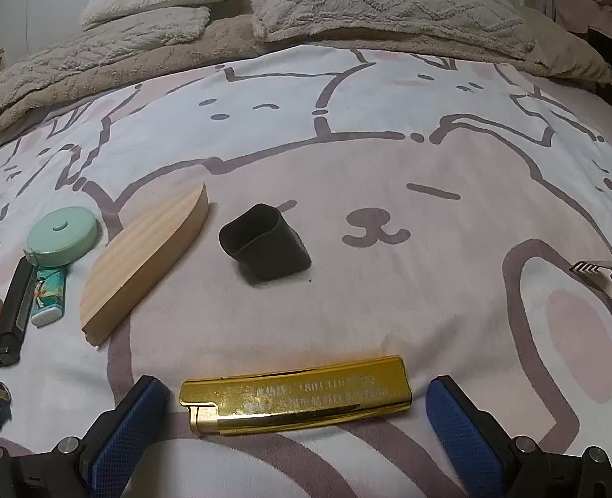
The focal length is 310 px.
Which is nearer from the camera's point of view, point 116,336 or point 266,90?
point 116,336

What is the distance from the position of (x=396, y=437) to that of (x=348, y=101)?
275 millimetres

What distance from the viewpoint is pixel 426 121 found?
0.237 m

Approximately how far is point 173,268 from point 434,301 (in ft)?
0.382

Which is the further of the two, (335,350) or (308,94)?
(308,94)

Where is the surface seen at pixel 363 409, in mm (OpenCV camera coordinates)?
(18, 48, 83)

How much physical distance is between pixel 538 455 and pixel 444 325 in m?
0.063

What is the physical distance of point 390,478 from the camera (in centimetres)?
7.0

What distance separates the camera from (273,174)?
0.603ft

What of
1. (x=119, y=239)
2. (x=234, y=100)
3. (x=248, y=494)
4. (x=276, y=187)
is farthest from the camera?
(x=234, y=100)

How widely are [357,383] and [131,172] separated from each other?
8.47 inches

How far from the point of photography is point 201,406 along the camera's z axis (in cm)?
8.3

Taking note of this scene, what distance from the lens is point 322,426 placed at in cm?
8.3

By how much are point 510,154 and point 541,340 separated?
17.0cm

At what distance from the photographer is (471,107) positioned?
0.271 meters

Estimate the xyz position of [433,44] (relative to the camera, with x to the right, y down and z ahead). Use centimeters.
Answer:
(25.9, -42.9, 48.8)

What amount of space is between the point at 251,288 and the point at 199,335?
2.9cm

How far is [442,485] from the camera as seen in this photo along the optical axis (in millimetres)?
66

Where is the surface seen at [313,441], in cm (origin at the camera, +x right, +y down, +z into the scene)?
(0.3, 5.8, 8.0)

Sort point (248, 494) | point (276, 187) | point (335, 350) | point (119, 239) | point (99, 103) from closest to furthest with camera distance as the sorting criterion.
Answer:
point (248, 494), point (335, 350), point (119, 239), point (276, 187), point (99, 103)

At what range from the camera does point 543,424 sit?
0.072 metres

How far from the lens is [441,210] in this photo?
155mm

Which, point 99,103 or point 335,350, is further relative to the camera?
point 99,103
